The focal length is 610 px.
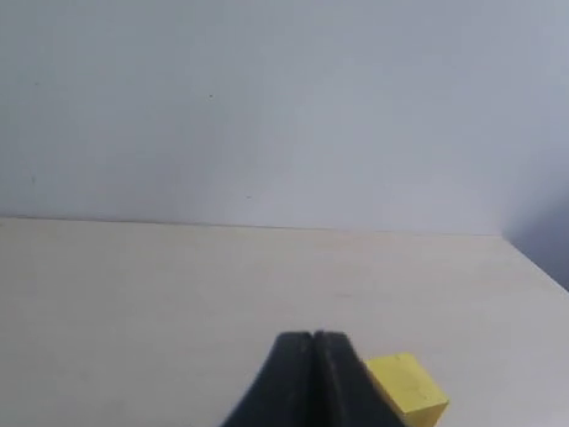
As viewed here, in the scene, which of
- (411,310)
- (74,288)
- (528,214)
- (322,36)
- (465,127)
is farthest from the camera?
(528,214)

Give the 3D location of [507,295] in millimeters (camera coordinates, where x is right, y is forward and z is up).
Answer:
(314, 843, -115)

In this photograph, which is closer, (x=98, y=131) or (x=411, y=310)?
(x=98, y=131)

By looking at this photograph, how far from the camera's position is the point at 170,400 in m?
0.49

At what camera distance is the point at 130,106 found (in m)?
0.60

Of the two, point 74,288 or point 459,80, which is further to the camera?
point 459,80

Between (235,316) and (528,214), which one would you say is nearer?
(235,316)

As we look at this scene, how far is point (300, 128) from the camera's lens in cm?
70.2

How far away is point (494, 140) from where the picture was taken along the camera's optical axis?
33.16 inches

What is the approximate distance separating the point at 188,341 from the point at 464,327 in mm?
354

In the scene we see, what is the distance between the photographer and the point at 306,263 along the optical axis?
2.404 ft

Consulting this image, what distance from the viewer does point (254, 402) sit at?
88 millimetres

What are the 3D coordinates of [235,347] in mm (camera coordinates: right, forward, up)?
(-45, 565, -124)

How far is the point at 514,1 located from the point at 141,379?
0.59 meters

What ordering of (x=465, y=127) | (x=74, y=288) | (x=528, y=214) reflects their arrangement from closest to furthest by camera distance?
(x=74, y=288)
(x=465, y=127)
(x=528, y=214)

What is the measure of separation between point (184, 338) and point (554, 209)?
71.8 cm

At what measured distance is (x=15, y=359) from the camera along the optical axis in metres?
0.47

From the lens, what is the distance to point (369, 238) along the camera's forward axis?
84.6cm

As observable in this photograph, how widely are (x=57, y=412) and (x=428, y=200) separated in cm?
58.1

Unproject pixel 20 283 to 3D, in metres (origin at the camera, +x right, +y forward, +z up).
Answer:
(-0.230, 0.545, -0.061)

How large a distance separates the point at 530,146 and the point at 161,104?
1.808 feet

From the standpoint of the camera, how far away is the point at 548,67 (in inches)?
31.61

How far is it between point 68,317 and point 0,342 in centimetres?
5.8
